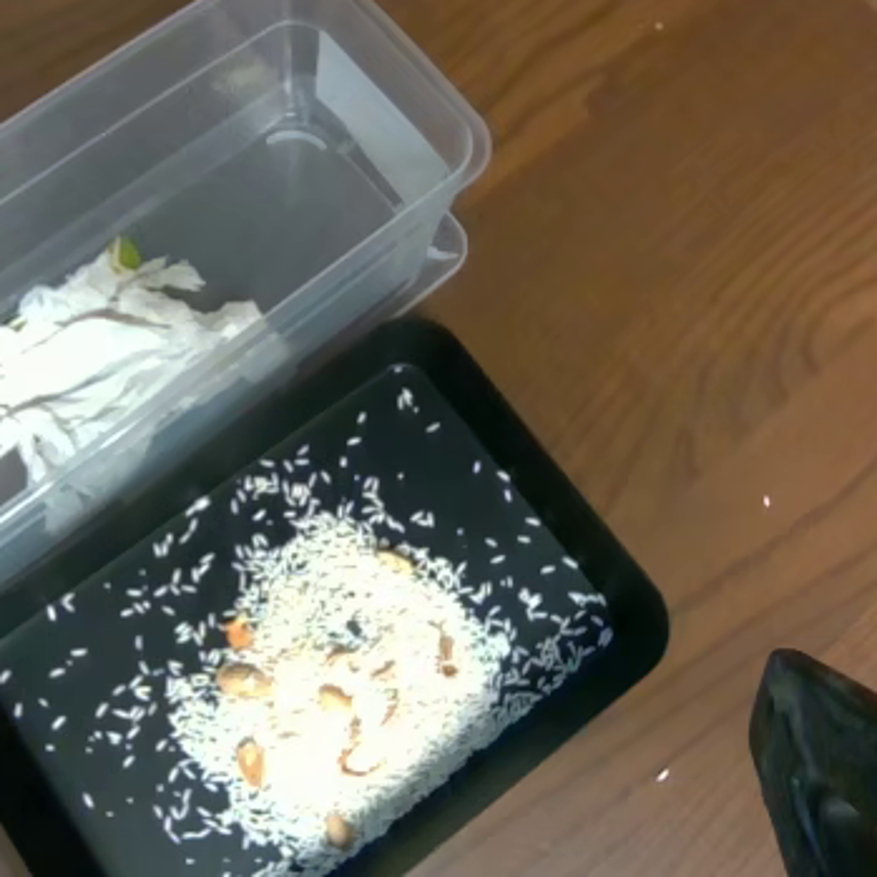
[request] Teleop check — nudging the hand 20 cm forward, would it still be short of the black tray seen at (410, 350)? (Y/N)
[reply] Y
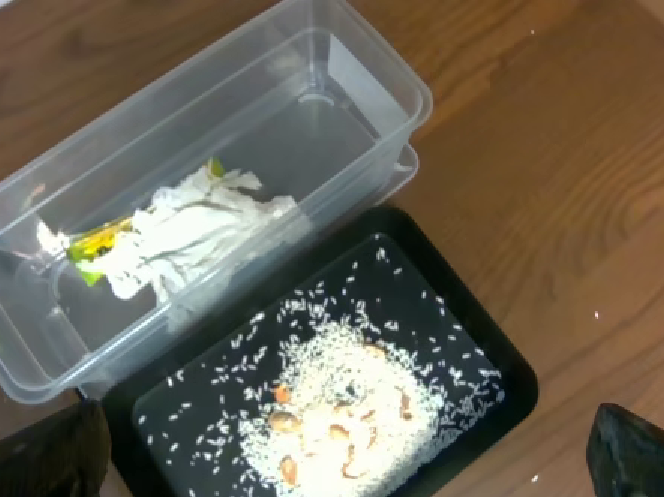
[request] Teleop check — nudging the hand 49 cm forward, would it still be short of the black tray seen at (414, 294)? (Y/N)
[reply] N
